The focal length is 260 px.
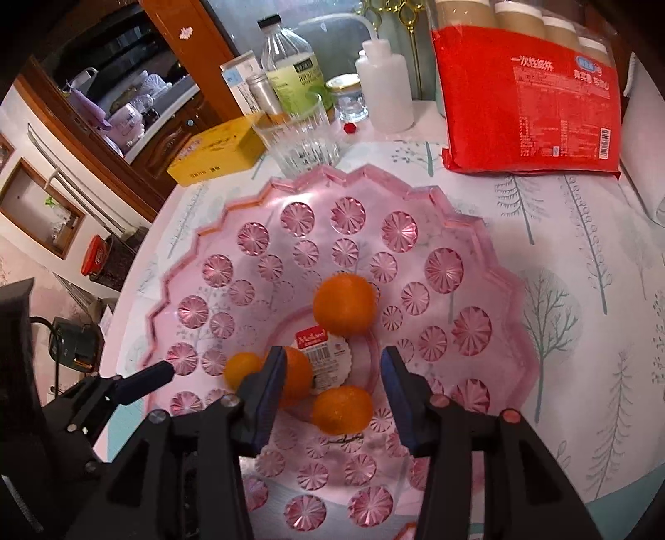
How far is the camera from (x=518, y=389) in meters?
0.092

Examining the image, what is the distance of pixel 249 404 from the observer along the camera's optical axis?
0.077 metres

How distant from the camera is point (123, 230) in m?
0.995

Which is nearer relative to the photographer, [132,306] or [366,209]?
[366,209]

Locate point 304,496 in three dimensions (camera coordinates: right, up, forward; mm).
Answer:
(-19, -138, 124)

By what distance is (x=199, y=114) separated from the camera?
3.432 feet

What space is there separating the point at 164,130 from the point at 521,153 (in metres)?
1.401

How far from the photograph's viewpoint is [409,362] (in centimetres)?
16.7

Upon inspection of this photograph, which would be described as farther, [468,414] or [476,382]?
[476,382]

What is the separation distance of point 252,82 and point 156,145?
1004 millimetres

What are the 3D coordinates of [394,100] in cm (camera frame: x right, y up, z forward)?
(7.6, 23.0, 24.6)

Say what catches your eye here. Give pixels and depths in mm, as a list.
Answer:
- small orange (342, 409): 142 mm

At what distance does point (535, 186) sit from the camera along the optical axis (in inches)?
7.85

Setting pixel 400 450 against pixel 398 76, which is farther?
pixel 398 76

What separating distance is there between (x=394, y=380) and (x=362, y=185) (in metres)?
0.140

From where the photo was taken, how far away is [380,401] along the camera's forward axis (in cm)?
16.7

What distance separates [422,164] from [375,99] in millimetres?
107

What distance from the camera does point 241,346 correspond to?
0.209m
